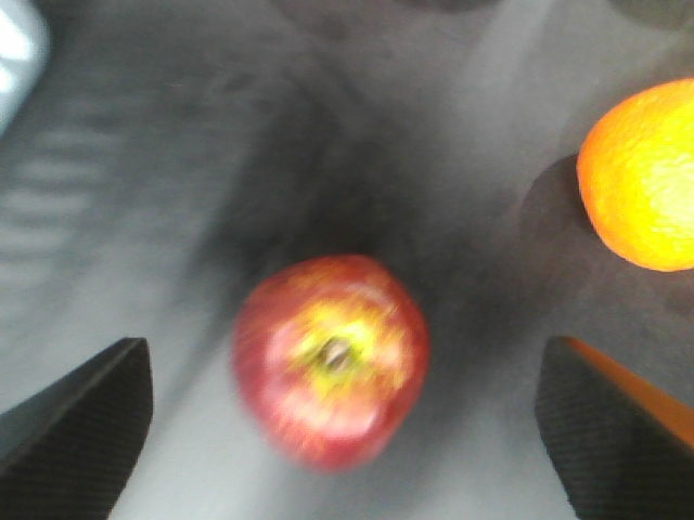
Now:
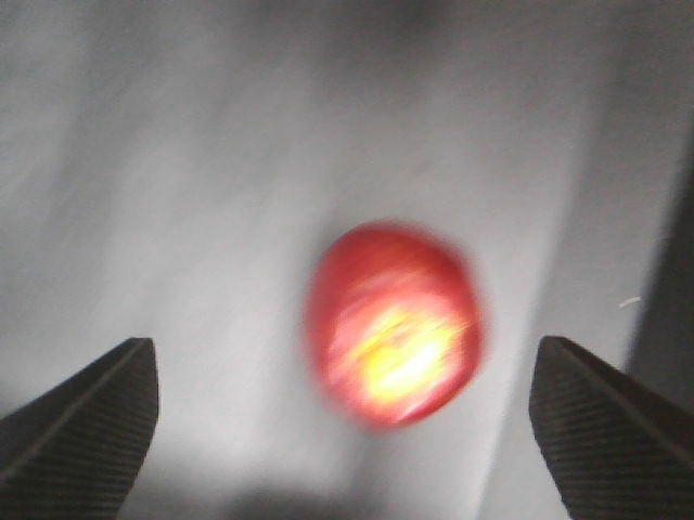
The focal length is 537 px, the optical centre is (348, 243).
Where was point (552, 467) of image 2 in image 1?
on the gripper
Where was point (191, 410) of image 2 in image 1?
out of view
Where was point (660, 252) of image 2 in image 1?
out of view
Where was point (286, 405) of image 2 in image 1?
out of view
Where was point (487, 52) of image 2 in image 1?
[558, 497]
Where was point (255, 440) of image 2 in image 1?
out of view
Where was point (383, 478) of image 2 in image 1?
out of view
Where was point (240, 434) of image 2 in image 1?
out of view
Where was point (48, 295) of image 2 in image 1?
out of view
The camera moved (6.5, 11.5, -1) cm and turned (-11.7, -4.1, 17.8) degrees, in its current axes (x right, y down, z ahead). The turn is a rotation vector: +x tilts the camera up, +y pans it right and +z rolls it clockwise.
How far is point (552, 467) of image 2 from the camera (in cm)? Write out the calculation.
Same point in image 1: it moves with the camera, so can't triangulate
Depth ≈ 11.3 cm
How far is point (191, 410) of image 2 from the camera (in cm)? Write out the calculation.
Same point in image 1: out of view, so can't triangulate
Depth ≈ 26.2 cm
